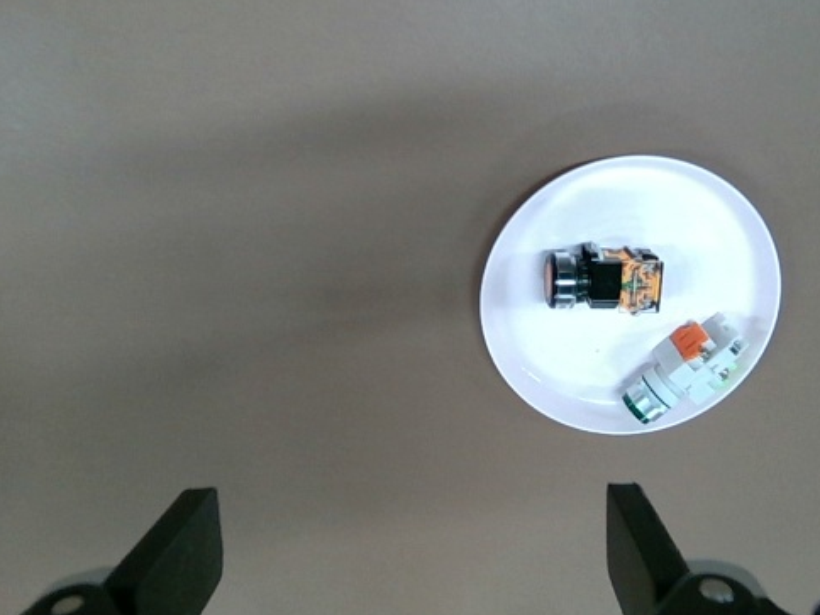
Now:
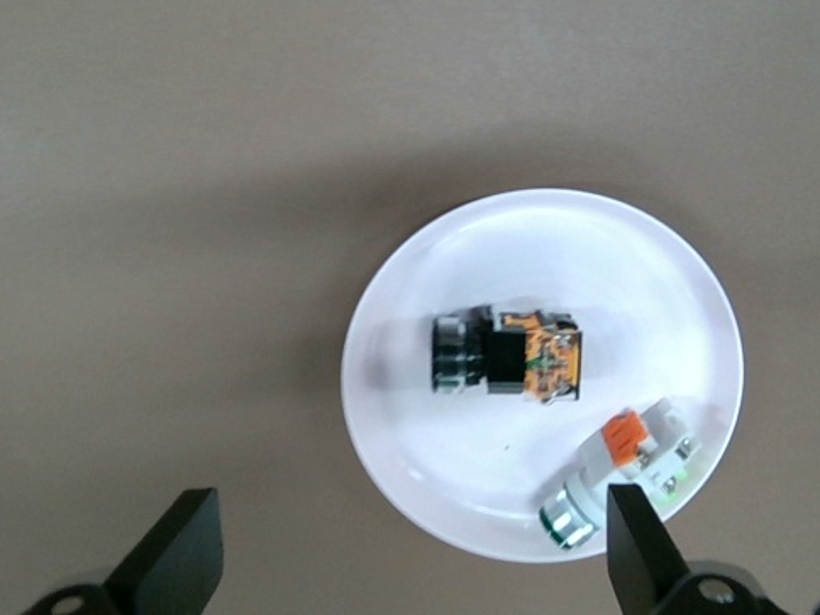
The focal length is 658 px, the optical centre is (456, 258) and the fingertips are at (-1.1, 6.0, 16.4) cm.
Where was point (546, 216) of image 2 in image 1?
[635, 175]
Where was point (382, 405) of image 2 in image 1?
[506, 319]
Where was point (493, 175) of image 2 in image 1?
[595, 143]
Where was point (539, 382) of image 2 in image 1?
[630, 299]
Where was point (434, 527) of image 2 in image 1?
[545, 411]
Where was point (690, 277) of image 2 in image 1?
[743, 220]
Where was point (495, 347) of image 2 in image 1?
[599, 274]
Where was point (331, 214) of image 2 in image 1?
[470, 175]
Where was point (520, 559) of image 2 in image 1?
[610, 433]
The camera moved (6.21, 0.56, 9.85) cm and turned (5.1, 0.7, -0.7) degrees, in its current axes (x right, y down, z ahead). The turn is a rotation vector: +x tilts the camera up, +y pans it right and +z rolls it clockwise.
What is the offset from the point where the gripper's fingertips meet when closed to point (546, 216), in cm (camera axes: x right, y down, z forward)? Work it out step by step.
In image 1: (635, 175)
Lens distortion: small
With the camera's turn undone = (635, 175) rotated by (-5.1, -0.7, 0.7) degrees = (626, 236)
Parallax in x = 626 − 546 = 80 px
Pixels from centre = 626 − 456 = 170 px
Depth = (focal length × move right − pixels from centre × move ahead) / parallax = (658 × 6.21 − 170 × 9.85) / 80 = (4086.18 − 1674.5) / 80 = 2411.68 / 80 = 30.1 cm
Right of the camera = (x − centre x) × depth / focal length = (546 − 456) × 30.1 / 658 = 4.1 cm
Down from the camera = (y − centre y) × depth / focal length = (216 − 258) × 30.1 / 658 = -1.9 cm
Offset = (right, down, depth) − fingertips = (4.1, -1.9, 30.1) − (-1.1, 6.0, 16.4) = (5.2, -7.9, 13.7) cm
Between the fingers? no
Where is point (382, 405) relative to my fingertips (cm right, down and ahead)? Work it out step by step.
In image 1: (506, 319)
Lens distortion: small
With the camera's turn undone = (506, 319) rotated by (-5.1, -0.7, 0.7) degrees = (497, 379)
Parallax in x = 497 − 382 = 115 px
Pixels from centre = 497 − 456 = 41 px
Depth = (focal length × move right − pixels from centre × move ahead) / parallax = (658 × 6.21 − 41 × 9.85) / 115 = (4086.18 − 403.85) / 115 = 3682.33 / 115 = 32.0 cm
Right of the camera = (x − centre x) × depth / focal length = (382 − 456) × 32.0 / 658 = -3.6 cm
Down from the camera = (y − centre y) × depth / focal length = (405 − 258) × 32.0 / 658 = 7.1 cm
Offset = (right, down, depth) − fingertips = (-3.6, 7.1, 32.0) − (-1.1, 6.0, 16.4) = (-2.5, 1.1, 15.6) cm
Between the fingers? no
